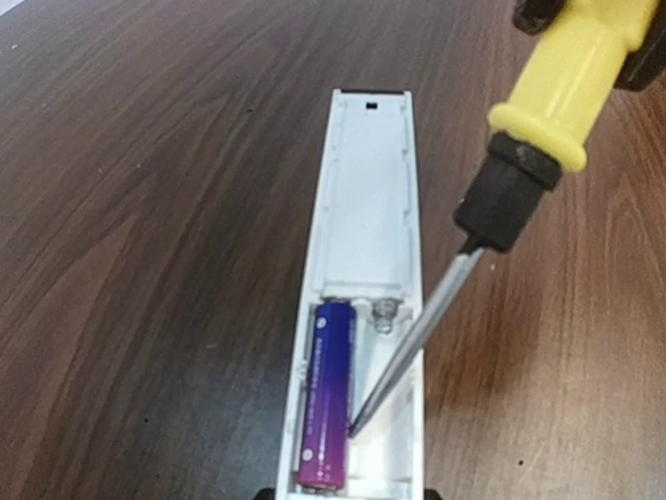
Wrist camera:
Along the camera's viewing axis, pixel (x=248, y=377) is 116 millimetres out.
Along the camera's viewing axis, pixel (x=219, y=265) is 140 millimetres out.
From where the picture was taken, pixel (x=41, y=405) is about 110 millimetres away.
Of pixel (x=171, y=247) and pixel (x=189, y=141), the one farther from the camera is pixel (x=189, y=141).
